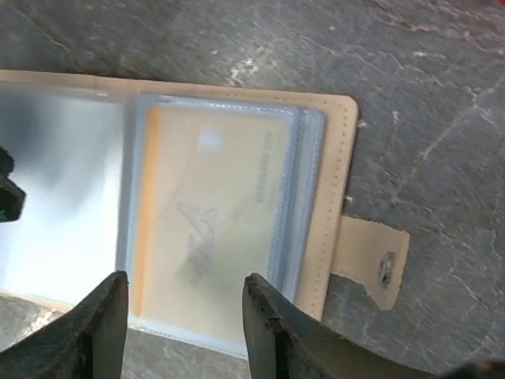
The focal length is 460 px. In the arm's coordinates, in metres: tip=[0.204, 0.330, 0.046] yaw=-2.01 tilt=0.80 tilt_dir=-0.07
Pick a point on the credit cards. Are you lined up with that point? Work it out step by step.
Credit cards: pixel (216, 205)
Spot straight below the gripper: (208, 265)
Error right in the image ≈ 0.003 m
Error up in the image ≈ 0.024 m
Image right, in the arm's axes = (cos(yaw), sin(yaw)) = (cos(-2.01), sin(-2.01)) = (-0.425, -0.905)
Image up, in the arm's axes = (-sin(yaw), cos(yaw)) = (0.905, -0.425)
Move = error right × image right + error up × image up = 0.003 × (-0.425, -0.905) + 0.024 × (0.905, -0.425) = (0.020, -0.013) m
Goal = tip + move = (0.204, 0.330) + (0.020, -0.013) = (0.224, 0.317) m
Length of the move = √(0.020² + (-0.013)²) = 0.024 m
Lined up (within 0.02 m)? 0.024 ≥ 0.02, so no
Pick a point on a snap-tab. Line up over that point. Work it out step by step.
Snap-tab: pixel (375, 257)
Spot straight below the gripper: (208, 265)
Error right in the image ≈ 0.060 m
Error up in the image ≈ 0.005 m
Image right, in the arm's axes = (cos(yaw), sin(yaw)) = (cos(-2.01), sin(-2.01)) = (-0.425, -0.905)
Image up, in the arm's axes = (-sin(yaw), cos(yaw)) = (0.905, -0.425)
Move = error right × image right + error up × image up = 0.060 × (-0.425, -0.905) + 0.005 × (0.905, -0.425) = (-0.021, -0.056) m
Goal = tip + move = (0.204, 0.330) + (-0.021, -0.056) = (0.183, 0.274) m
Length of the move = √((-0.021)² + (-0.056)²) = 0.060 m
Already lined up (within 0.02 m)? 0.060 ≥ 0.02, so no
